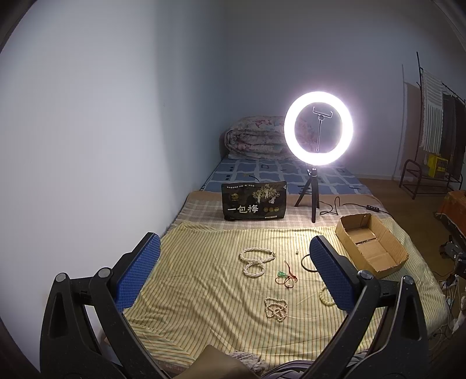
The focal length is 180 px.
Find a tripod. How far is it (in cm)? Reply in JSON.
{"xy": [317, 131], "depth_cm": 56.1}
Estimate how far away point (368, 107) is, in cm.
147.6
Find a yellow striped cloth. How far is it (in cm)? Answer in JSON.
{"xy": [204, 286], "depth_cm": 40.5}
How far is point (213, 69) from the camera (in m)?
1.078
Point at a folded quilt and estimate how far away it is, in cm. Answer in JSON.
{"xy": [256, 136], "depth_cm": 134.7}
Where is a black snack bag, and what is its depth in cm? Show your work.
Pixel: (254, 201)
Opposite edges: (222, 202), (286, 200)
Apparent size = √((286 − 222)² + (202 − 200)²) = 64 px
Actual size ≈ 23.9 cm
Depth = focal length × actual size ÷ apparent size = 180 × 23.9 ÷ 64 = 67.2 cm
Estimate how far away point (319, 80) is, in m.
1.495
